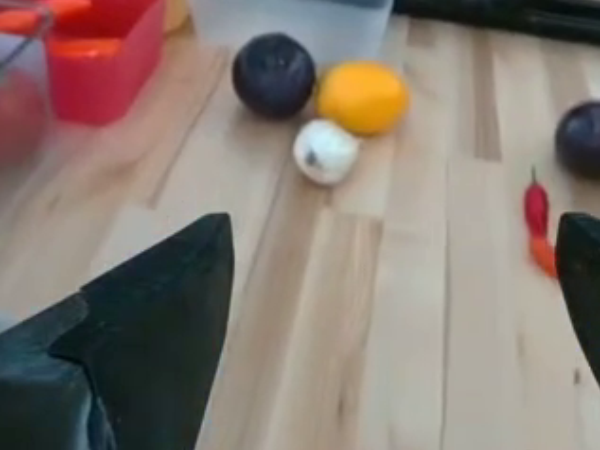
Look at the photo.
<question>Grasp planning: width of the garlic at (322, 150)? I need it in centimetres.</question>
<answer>4.3 centimetres</answer>
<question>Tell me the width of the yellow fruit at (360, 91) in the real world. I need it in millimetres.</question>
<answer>71 millimetres</answer>
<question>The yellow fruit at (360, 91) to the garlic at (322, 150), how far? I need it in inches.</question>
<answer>2.6 inches</answer>
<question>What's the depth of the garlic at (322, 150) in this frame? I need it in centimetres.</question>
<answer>43.0 centimetres</answer>
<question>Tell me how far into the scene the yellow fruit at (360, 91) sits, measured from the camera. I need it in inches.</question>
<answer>18.5 inches</answer>
